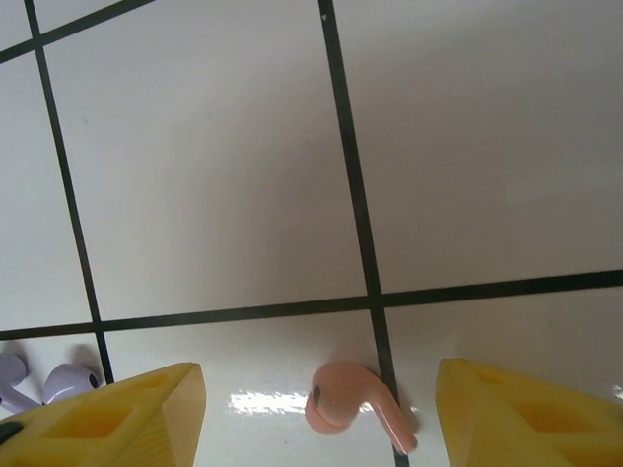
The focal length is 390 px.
The photo places the point at 220,168 at a depth of twelve centimetres.
The Euclidean distance from the salmon-pink earbud at pixel 353,404 to the point at 571,366 measures six centimetres.
Going straight from the white gridded table at pixel 213,174 to the point at 498,247 covers eight centimetres.
Looking through the camera, the point at 159,63 is about twelve centimetres away.
The z-distance from the camera to the white gridded table at pixel 213,174 is twelve centimetres.
From the point at 220,168 to the point at 17,258 it is nine centimetres.
The salmon-pink earbud at pixel 353,404 has a depth from the camera of eleven centimetres.
